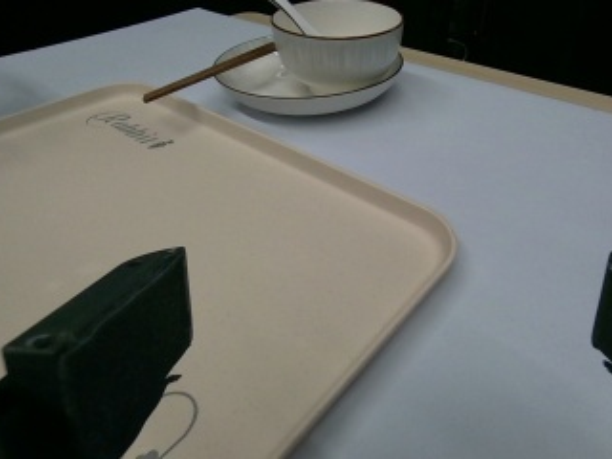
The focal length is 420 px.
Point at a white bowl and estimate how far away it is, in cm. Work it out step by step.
Position in the image: (337, 60)
Opposite edges: (276, 43), (398, 43)
Apparent size = 398 - 276 = 122 px
Real size ≈ 10.1 cm
Distance from the camera = focal length × real size / apparent size = 420 × 10.1 / 122 = 34.8 cm
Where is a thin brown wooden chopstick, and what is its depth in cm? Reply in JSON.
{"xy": [253, 54], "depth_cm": 35.9}
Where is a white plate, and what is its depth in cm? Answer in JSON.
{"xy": [291, 98], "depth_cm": 33.2}
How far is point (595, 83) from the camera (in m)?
1.267
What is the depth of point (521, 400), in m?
0.174
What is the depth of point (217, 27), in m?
0.544
